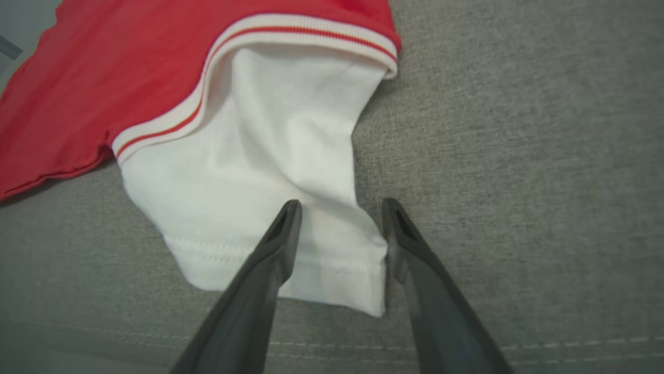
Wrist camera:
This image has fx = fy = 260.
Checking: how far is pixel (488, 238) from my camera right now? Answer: Approximately 8.5 cm.
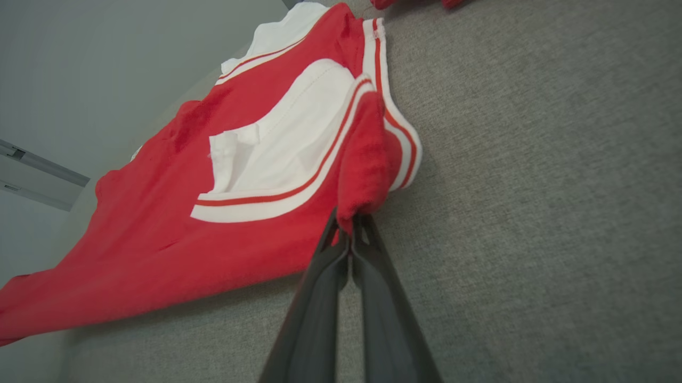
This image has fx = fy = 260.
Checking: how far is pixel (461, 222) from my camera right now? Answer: Approximately 11.6 cm.
